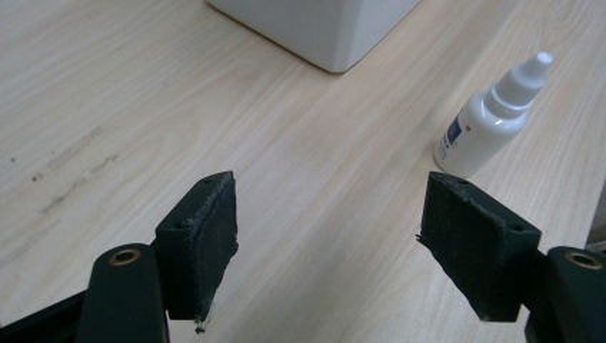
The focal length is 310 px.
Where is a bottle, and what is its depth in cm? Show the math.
Location: (489, 122)
Edges: (477, 93), (516, 132)
Size in the image = √((516 - 477)² + (132 - 93)²) = 55 px
Actual size ≈ 2.8 cm
Distance from the camera = focal length × actual size / size in the image = 310 × 2.8 / 55 = 15.8 cm
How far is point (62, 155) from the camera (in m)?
0.199
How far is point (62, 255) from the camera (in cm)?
17.0
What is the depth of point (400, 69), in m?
0.246
